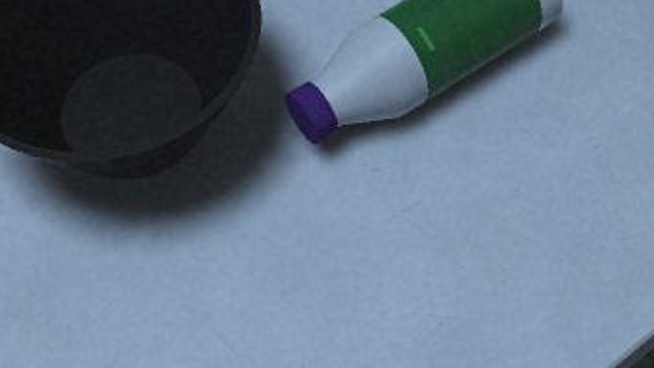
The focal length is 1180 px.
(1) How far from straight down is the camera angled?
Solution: around 31°
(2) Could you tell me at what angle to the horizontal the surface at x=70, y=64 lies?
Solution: around 62°
